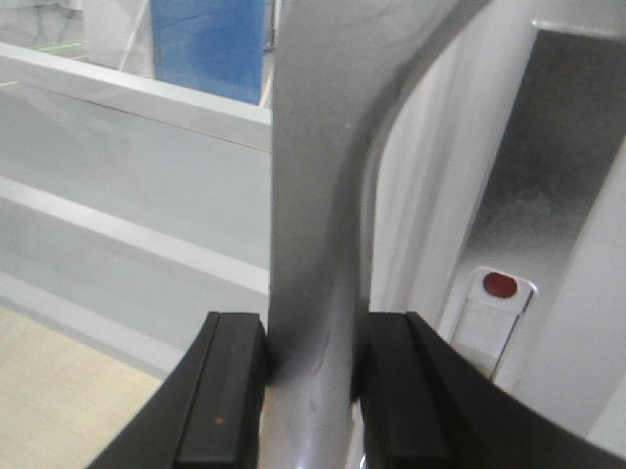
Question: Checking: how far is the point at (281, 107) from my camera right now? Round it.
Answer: ~8 cm

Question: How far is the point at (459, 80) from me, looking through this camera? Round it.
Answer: ~16 cm

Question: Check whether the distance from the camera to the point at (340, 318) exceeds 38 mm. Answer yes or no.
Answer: Yes

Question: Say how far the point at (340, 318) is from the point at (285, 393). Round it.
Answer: ~2 cm

